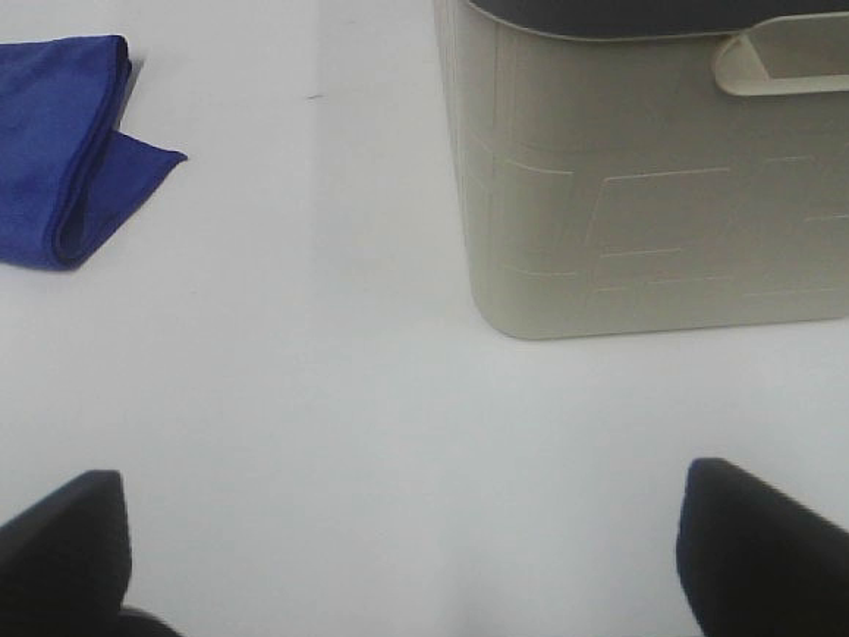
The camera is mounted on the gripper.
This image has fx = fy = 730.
1. How far does the hand have to reach forward to get level with the towel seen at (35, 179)?
34.4 cm
2. In which direction and by how much should the end effector translate sideways to align with the towel?
Left 20.8 cm
